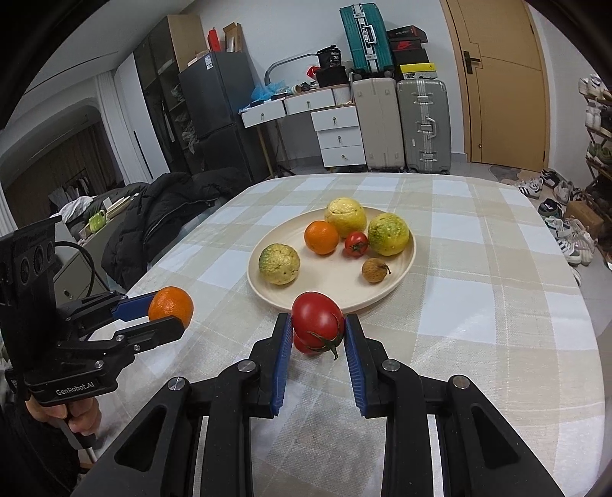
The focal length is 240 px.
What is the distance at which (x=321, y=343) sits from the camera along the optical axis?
0.110 m

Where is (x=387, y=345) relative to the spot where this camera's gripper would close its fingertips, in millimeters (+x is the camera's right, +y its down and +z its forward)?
(59, 31, 54)

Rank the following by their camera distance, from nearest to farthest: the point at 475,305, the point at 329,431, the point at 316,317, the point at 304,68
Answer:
the point at 316,317 → the point at 329,431 → the point at 475,305 → the point at 304,68

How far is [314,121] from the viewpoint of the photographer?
59.70 inches

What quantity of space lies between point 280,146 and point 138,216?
1845 mm

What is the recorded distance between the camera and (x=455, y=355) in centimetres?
15.7

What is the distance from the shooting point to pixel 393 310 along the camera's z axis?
21.0 centimetres

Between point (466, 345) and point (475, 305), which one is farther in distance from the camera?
point (475, 305)

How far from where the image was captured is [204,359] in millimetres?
206

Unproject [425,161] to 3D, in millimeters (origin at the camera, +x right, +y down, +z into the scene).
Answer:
(761, -722, 1405)

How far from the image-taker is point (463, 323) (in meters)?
0.177

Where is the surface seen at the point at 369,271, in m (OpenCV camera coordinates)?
(0.051, 0.007, 0.226)

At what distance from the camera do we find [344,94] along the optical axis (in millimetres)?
1351

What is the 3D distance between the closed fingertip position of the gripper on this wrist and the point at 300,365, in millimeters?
77

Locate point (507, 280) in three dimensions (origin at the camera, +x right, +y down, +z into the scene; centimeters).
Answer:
(20.9, 1.8, 19.5)

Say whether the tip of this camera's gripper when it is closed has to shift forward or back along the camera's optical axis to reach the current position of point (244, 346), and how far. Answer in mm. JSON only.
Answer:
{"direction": "forward", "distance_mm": 82}

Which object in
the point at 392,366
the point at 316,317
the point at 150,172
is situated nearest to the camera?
the point at 392,366

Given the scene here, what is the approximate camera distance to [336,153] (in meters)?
1.669

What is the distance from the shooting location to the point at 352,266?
10.43 inches

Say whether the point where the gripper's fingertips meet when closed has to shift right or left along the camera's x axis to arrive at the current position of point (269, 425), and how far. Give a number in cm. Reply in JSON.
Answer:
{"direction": "left", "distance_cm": 3.7}

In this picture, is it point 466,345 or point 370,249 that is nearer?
point 466,345

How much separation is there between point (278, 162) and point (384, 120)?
1243 mm

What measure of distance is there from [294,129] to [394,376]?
93.91 inches

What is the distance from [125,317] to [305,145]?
2273 mm

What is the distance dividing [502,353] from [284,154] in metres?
2.410

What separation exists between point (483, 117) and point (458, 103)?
0.257m
